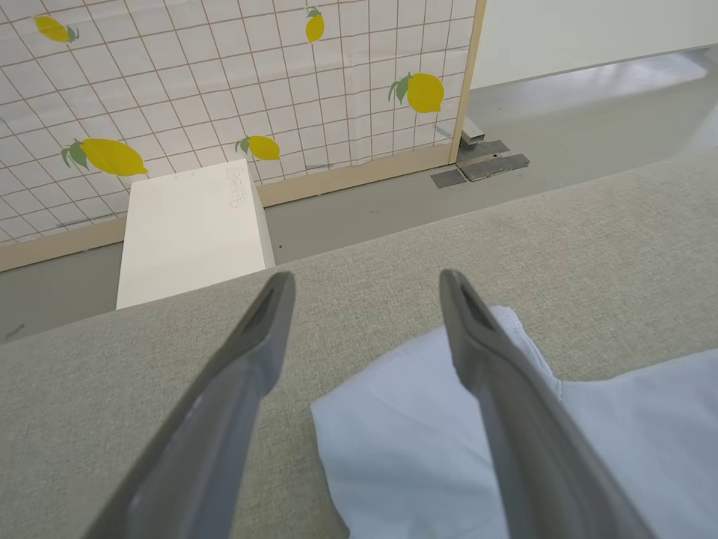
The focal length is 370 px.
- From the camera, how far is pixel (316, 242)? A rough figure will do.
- Roughly 79 centimetres.
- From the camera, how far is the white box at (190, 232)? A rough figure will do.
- Roughly 61 centimetres.
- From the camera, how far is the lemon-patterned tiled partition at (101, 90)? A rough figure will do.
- Roughly 54 centimetres.
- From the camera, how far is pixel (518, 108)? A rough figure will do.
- Roughly 106 centimetres.
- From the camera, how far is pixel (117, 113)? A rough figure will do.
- Roughly 57 centimetres.
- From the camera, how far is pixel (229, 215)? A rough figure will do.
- Roughly 62 centimetres.
